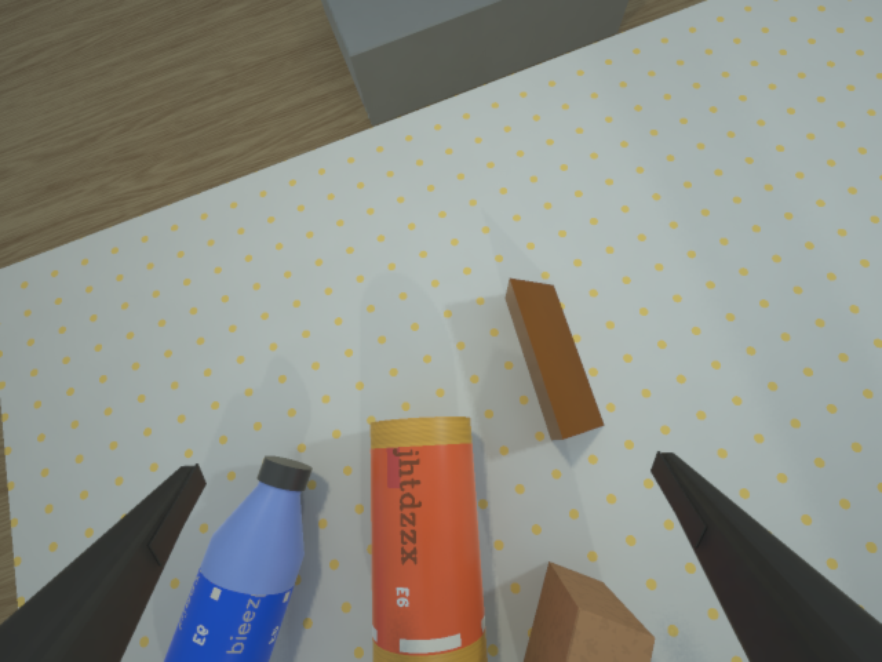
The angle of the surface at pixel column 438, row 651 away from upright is 75 degrees.
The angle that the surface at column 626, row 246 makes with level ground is 0 degrees.
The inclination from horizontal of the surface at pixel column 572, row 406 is 47 degrees.
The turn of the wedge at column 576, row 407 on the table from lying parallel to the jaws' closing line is 77 degrees.
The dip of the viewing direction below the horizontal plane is 74 degrees.
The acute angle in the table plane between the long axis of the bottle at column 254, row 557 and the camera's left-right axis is 74 degrees.
